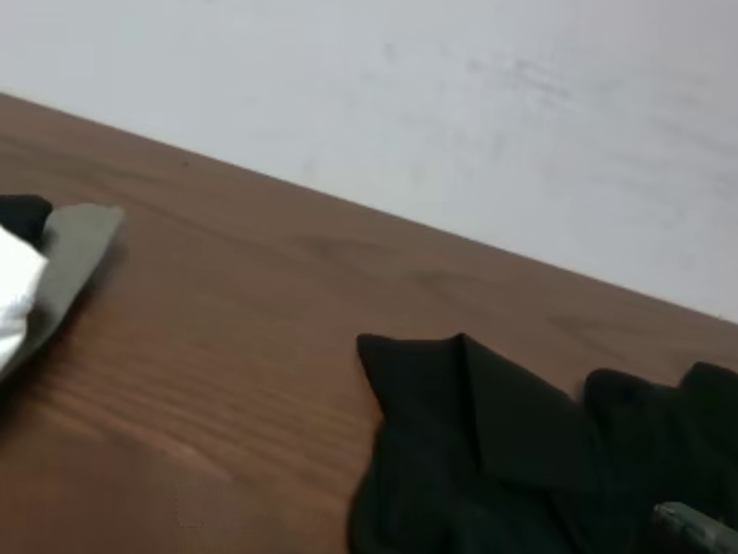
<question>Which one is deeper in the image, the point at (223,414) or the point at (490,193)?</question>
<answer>the point at (490,193)</answer>
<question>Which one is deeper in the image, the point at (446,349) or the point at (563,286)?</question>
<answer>the point at (563,286)</answer>
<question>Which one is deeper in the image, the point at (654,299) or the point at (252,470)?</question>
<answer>the point at (654,299)</answer>
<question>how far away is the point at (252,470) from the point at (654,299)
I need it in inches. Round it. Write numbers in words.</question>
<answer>eighteen inches</answer>
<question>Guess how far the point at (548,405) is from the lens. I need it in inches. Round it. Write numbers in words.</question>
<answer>sixteen inches</answer>
